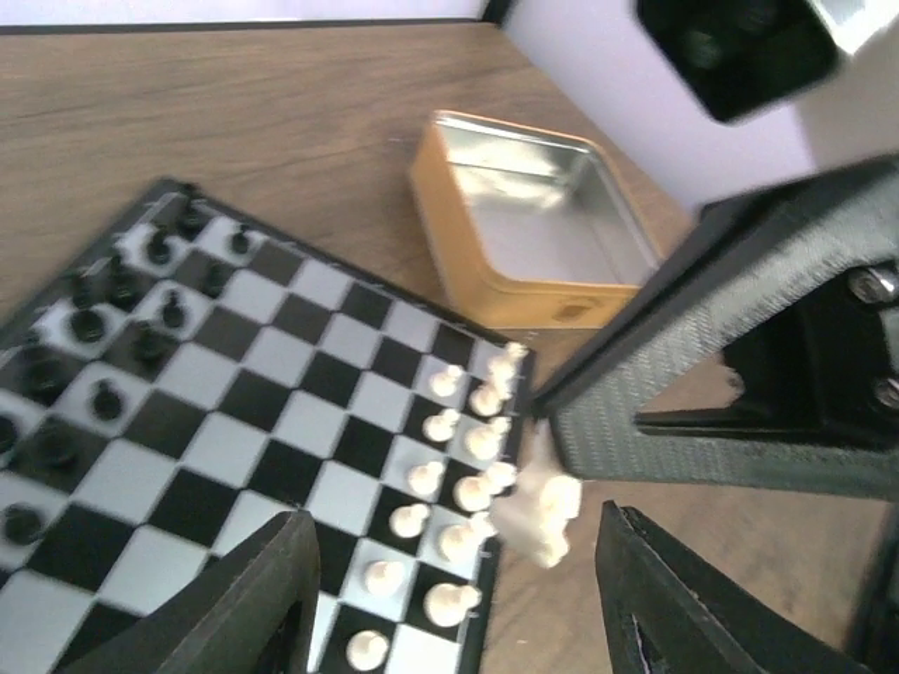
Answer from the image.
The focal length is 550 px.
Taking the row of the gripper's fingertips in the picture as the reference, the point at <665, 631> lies below it.
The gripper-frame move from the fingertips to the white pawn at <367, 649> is 40 mm to the left, 158 mm down and 94 mm forward.
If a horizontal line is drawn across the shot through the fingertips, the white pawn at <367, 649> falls below it.
